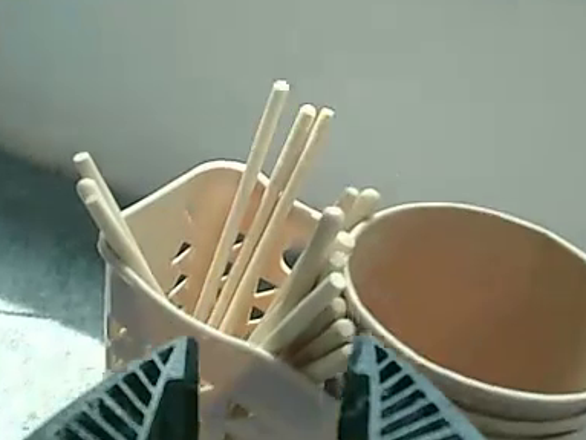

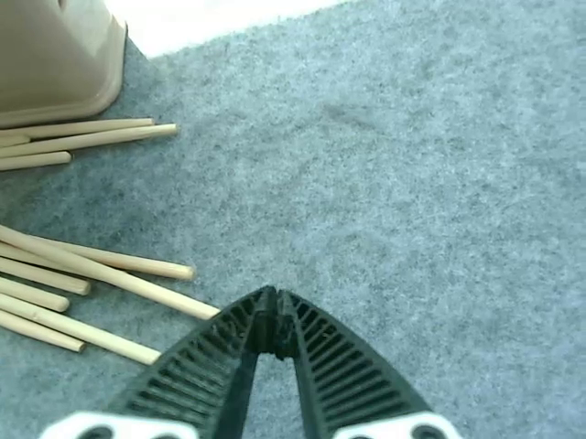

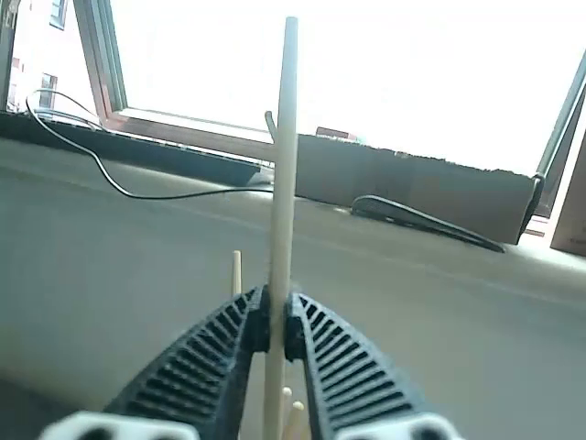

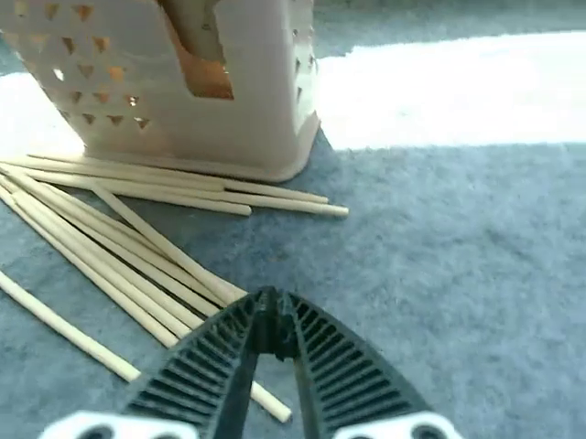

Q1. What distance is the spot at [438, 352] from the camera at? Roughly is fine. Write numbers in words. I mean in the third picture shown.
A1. Thirty-three centimetres.

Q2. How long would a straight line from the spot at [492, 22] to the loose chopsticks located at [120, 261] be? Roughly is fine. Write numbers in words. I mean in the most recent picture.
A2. Thirty-one centimetres.

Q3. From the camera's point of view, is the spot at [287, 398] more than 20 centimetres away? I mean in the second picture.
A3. No.

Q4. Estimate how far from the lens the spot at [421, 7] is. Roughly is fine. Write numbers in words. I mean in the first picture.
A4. Thirty-seven centimetres.

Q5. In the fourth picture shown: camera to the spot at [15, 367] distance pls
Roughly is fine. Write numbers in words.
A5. Eighteen centimetres.

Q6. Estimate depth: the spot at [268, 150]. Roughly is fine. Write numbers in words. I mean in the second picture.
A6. Nineteen centimetres.

